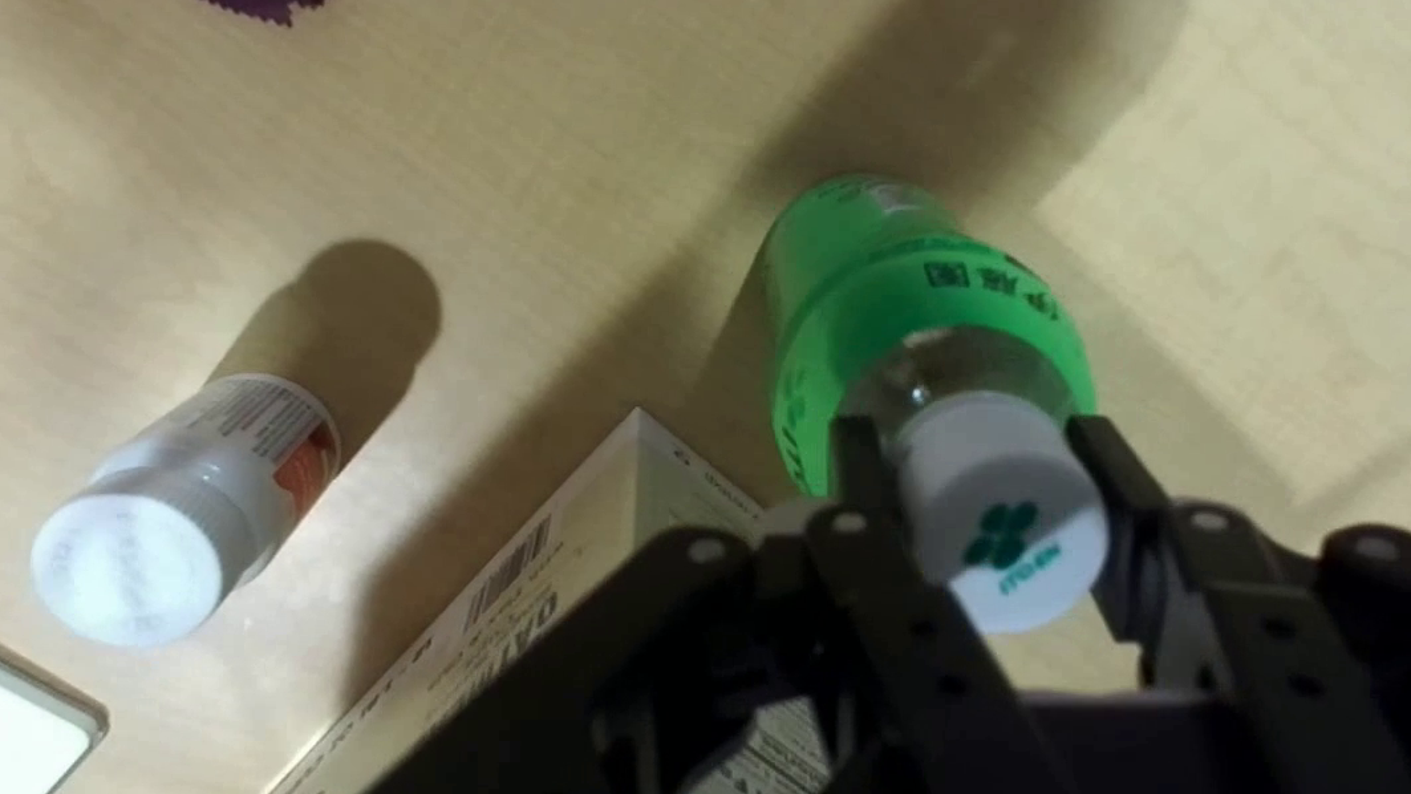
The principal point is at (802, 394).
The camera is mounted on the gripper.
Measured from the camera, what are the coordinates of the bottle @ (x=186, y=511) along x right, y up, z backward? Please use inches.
(-6.2, -1.2, -9.9)

